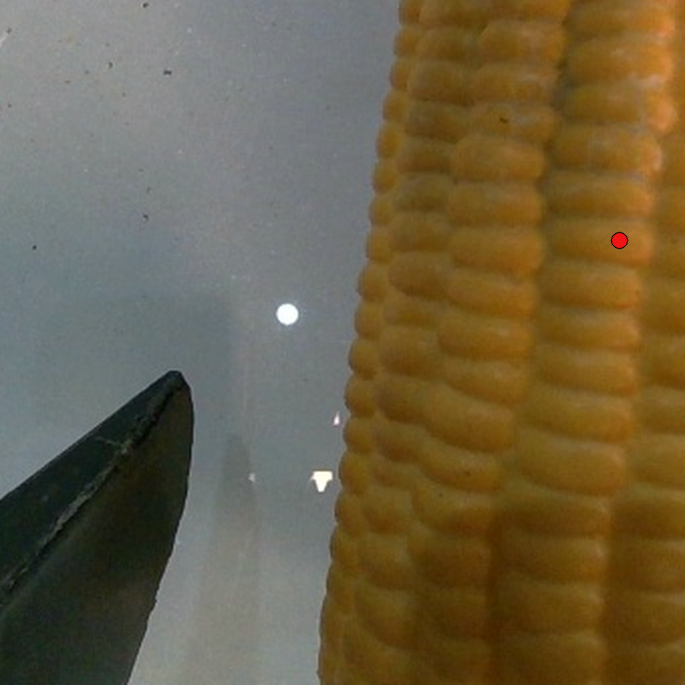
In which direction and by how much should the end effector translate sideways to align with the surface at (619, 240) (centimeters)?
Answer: right: 0.6 centimetres
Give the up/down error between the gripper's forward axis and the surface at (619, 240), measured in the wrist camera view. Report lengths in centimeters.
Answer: up: 3.6 centimetres
